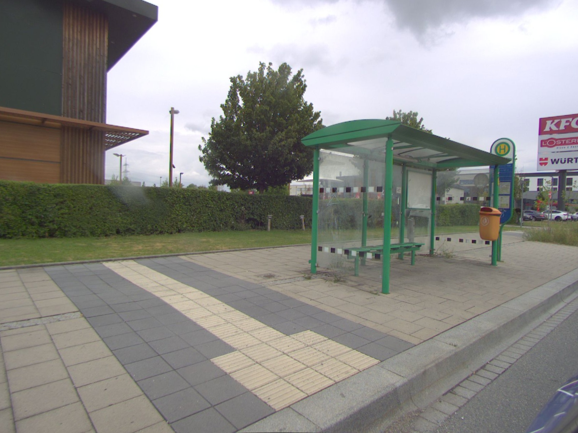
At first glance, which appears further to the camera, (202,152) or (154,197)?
(202,152)

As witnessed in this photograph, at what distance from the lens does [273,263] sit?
7.21 meters

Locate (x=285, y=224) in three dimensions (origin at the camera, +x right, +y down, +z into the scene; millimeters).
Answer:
(-135, 327, 14374)

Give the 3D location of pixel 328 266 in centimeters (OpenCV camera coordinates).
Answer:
(74, 91, 678)

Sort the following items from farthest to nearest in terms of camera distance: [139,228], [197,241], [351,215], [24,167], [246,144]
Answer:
[351,215]
[24,167]
[246,144]
[139,228]
[197,241]

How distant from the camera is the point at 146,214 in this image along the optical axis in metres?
10.7

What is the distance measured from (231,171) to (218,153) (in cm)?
158

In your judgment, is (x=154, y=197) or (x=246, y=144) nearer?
(x=154, y=197)

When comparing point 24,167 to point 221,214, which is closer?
point 221,214

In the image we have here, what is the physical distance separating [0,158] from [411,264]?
48.1ft

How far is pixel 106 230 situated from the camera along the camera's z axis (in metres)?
10.00

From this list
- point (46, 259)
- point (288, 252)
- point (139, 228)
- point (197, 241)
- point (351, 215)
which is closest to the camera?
point (46, 259)

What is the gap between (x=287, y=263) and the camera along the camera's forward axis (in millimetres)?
7358

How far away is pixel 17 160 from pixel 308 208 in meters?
11.4

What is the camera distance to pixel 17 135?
43.8ft

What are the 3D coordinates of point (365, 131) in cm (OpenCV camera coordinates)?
(117, -125, 551)

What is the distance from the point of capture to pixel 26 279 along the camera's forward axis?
197 inches

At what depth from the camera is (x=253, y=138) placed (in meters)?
12.4

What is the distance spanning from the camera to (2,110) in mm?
12279

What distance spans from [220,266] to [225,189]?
6.23m

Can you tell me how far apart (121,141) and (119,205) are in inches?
383

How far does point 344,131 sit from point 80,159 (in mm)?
13124

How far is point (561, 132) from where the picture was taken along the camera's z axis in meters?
71.8
